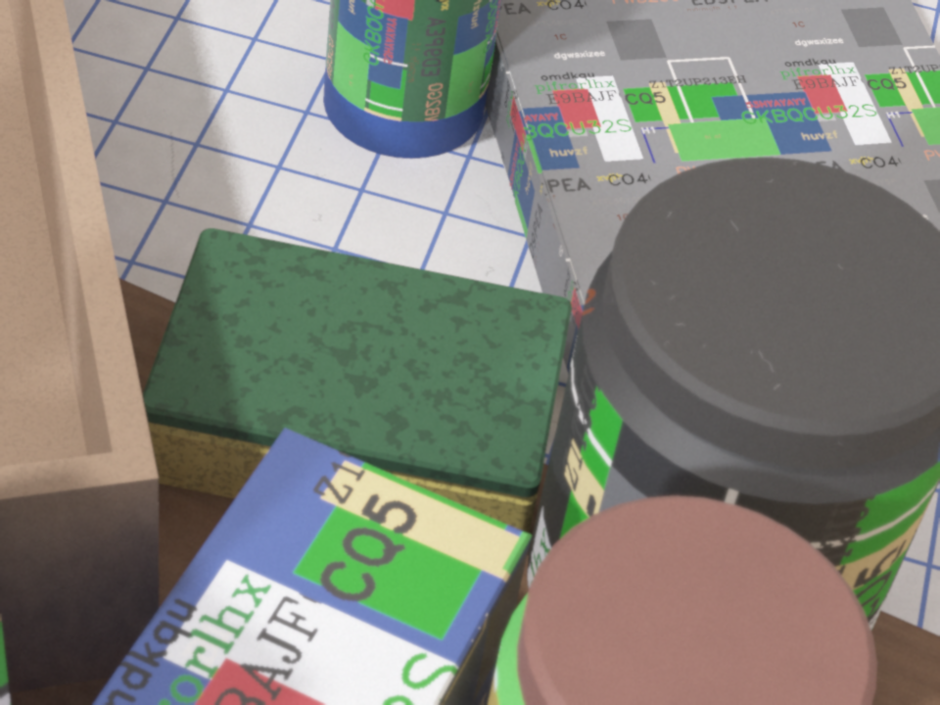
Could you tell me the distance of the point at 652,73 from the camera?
613mm

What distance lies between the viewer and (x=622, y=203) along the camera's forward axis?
1.887 feet

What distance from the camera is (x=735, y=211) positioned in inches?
17.61

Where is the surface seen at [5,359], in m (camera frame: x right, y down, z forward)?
(-0.123, 0.002, 0.545)

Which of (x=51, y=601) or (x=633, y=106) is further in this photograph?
(x=633, y=106)

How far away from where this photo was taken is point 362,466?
17.68 inches

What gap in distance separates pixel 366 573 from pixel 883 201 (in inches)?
5.50

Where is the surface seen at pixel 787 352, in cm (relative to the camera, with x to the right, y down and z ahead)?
(6.5, 0.0, 42.2)

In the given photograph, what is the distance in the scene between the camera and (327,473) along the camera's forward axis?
1.466ft

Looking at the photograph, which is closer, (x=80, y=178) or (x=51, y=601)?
(x=51, y=601)

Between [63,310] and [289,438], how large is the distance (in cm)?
12.7

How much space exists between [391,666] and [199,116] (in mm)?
252

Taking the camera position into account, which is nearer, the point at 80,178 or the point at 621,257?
the point at 621,257

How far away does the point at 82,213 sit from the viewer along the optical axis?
48.4 cm

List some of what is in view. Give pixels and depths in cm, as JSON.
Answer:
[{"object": "sponge", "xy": [355, 372], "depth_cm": 51.9}]

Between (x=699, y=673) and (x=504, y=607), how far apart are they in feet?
0.27

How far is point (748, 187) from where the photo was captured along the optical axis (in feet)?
1.49

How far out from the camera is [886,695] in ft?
1.67
